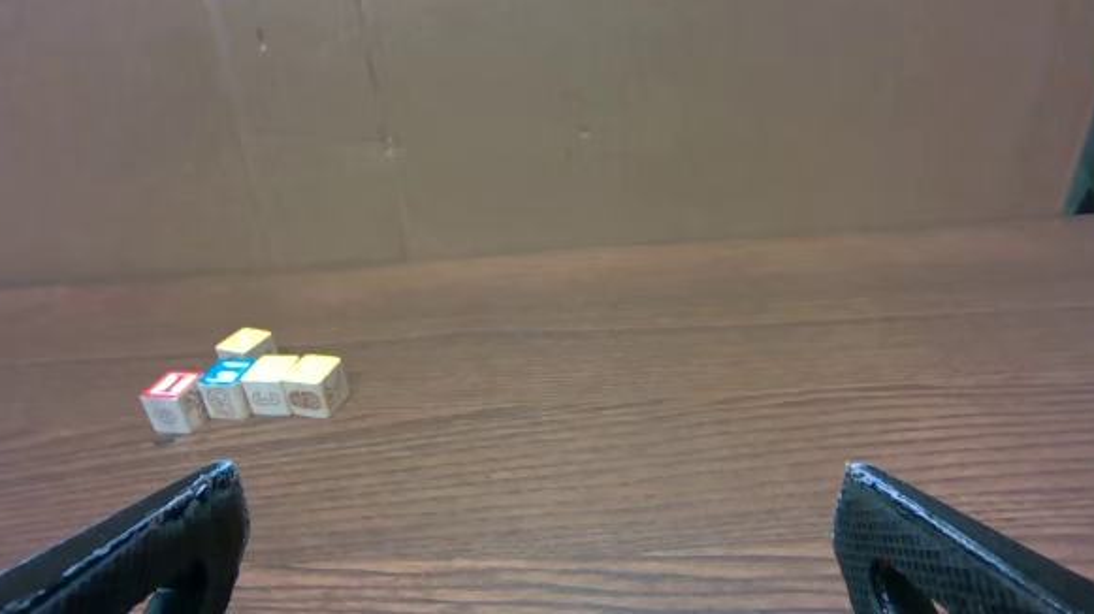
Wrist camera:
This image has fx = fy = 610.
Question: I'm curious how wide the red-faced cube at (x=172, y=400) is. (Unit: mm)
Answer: 39 mm, roughly.

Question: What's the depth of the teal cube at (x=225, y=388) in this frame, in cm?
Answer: Roughly 41.3 cm.

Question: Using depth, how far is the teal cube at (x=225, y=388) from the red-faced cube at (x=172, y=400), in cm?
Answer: I'd say 3.3 cm.

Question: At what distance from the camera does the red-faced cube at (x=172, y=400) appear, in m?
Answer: It's about 0.405 m away.

